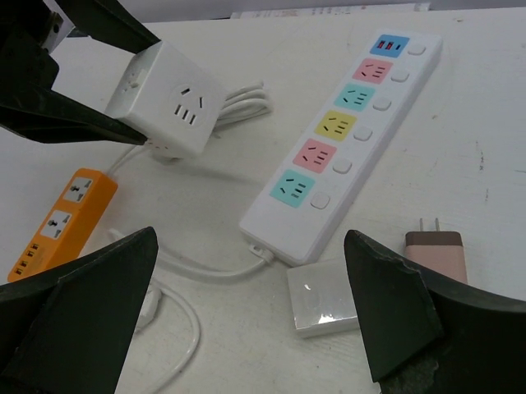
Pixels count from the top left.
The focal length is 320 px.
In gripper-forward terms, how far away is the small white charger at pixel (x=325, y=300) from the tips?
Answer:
Looks like 2.0 cm.
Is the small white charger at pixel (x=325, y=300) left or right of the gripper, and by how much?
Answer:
Close to 5.5 cm to the right.
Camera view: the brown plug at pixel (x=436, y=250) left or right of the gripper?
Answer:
Easy: right.
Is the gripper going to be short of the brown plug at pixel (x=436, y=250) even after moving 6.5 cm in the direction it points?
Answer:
No
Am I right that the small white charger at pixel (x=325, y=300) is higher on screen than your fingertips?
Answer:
No.
